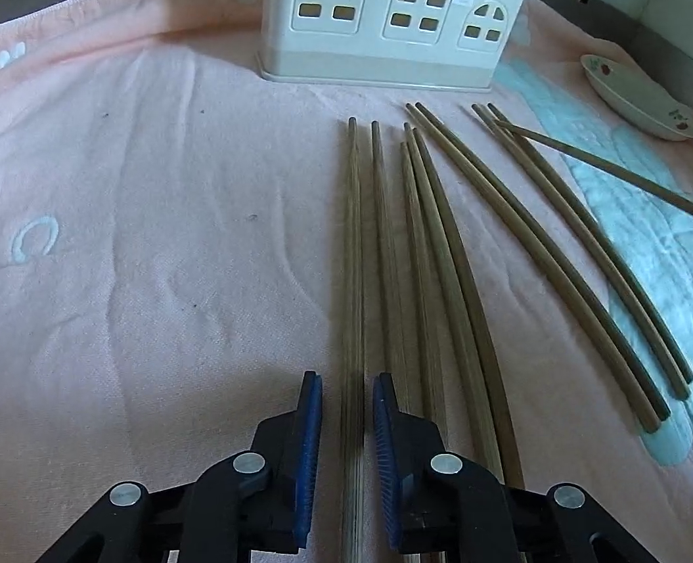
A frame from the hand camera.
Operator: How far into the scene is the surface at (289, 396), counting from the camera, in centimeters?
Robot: 12.4 cm
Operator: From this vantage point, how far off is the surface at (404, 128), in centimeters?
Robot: 22.6 cm
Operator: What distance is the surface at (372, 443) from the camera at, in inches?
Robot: 4.7 in
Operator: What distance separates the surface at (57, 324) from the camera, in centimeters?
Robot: 12.1 cm
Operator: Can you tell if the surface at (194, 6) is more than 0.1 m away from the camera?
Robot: yep
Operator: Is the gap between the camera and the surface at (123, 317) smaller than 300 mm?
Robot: yep
